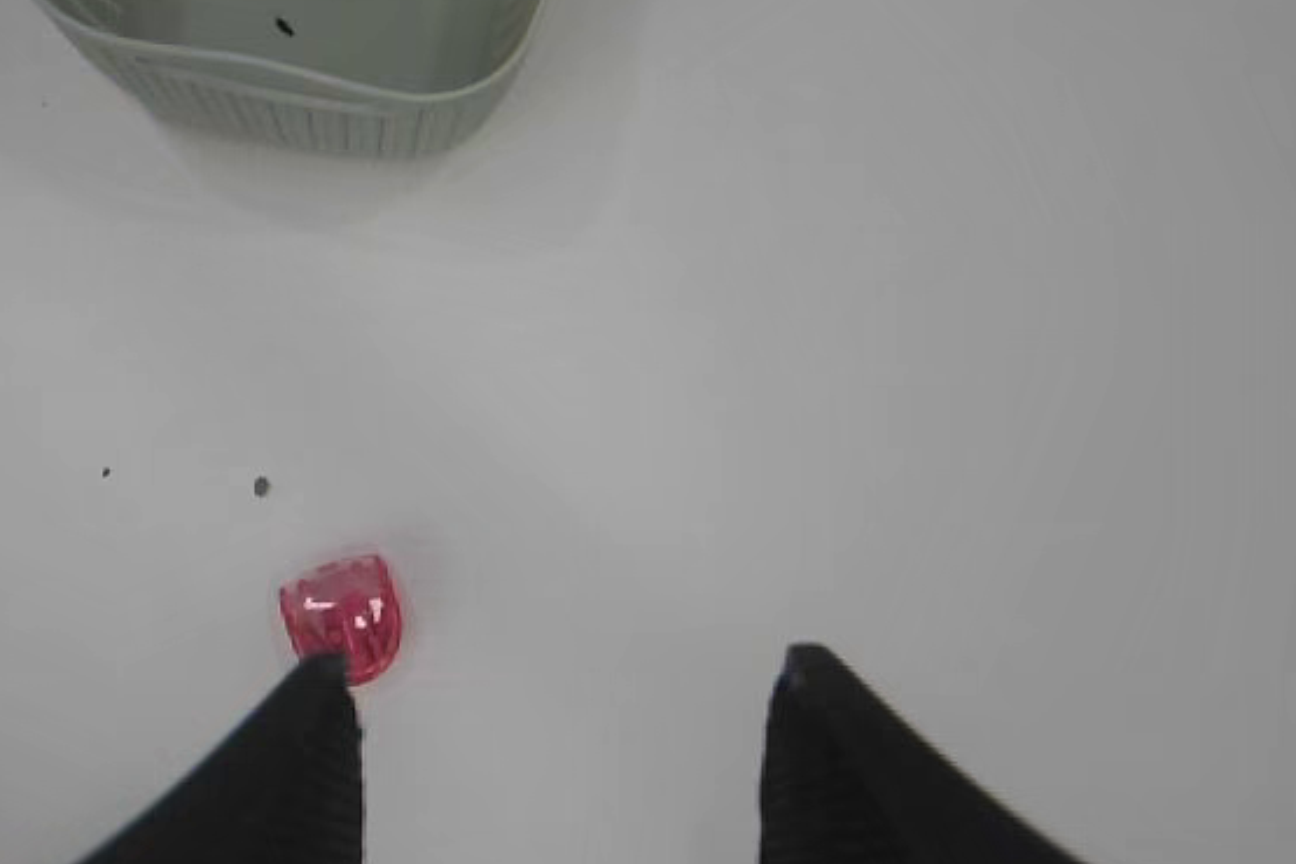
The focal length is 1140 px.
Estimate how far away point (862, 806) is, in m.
0.088
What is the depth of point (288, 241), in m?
0.403
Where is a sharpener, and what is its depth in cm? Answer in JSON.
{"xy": [344, 617], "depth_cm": 37.5}
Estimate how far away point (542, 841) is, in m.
0.394
